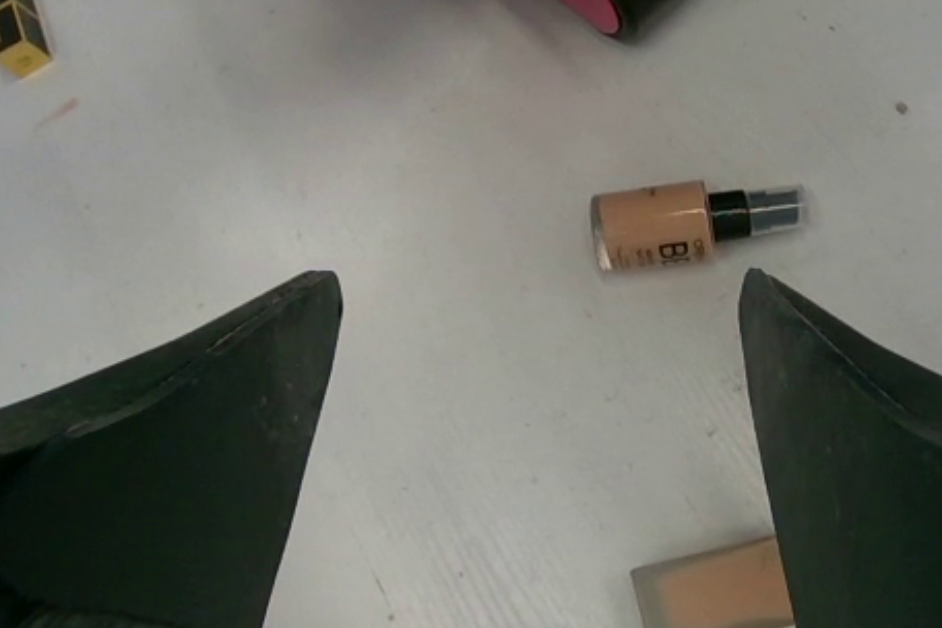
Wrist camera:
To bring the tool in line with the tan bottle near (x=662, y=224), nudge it right.
